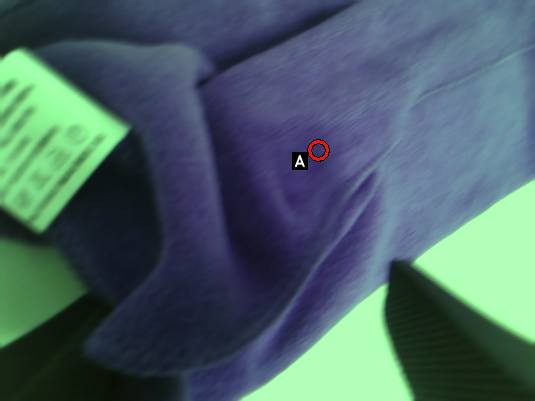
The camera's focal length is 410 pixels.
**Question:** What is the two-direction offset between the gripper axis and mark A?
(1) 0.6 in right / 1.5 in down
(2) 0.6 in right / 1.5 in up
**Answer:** 2

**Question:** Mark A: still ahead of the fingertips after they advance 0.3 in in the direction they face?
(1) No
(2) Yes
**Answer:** 2

